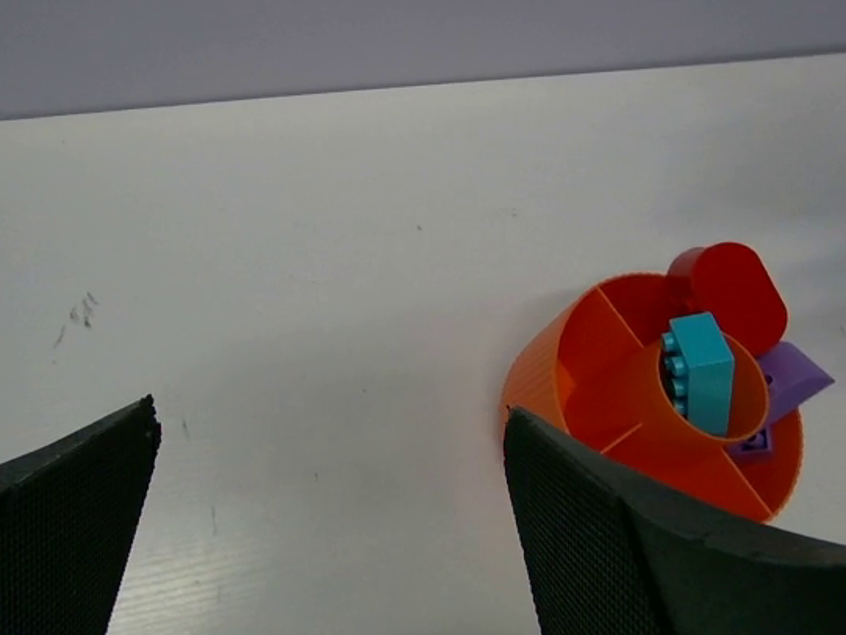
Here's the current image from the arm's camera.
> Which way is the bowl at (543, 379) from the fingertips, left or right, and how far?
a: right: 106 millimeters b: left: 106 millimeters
a
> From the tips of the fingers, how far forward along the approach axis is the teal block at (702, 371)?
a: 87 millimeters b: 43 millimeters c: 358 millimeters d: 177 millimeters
a
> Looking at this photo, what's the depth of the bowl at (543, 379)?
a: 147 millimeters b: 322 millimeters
b
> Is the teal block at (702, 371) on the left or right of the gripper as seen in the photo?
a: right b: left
a
